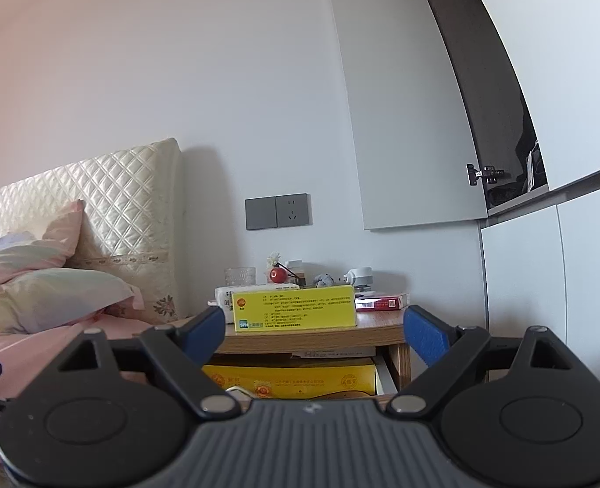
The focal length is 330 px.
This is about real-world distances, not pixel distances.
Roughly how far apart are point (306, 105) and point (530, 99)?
0.630m

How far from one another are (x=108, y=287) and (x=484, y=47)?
127.9 centimetres

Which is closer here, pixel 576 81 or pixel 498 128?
pixel 576 81

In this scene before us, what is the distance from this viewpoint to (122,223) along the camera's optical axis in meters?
0.792

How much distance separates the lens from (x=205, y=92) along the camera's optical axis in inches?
37.41

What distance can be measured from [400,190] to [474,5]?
81.3 centimetres

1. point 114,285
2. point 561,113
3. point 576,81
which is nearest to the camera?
point 576,81

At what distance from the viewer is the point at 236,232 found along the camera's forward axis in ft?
2.953

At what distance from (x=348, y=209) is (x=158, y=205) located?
514mm

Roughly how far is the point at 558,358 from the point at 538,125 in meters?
0.584

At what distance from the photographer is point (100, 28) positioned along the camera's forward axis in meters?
1.052

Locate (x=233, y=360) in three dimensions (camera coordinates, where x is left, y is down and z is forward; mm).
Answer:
(103, 178, 471)

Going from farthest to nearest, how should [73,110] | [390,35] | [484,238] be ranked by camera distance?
[73,110], [390,35], [484,238]

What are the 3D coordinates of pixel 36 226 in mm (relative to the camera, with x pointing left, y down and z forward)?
(817, -45, 762)

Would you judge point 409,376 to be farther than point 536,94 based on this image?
No

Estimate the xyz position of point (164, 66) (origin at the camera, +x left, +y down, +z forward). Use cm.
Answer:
(49.7, -63.2, 98.0)

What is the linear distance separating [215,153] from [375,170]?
46.9cm

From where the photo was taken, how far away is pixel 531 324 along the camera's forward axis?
0.556m

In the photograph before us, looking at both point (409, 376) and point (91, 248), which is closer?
point (409, 376)

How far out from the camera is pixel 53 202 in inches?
33.27

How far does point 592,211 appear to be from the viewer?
35.2cm

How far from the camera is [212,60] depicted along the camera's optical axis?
958 mm

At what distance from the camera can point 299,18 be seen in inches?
36.83
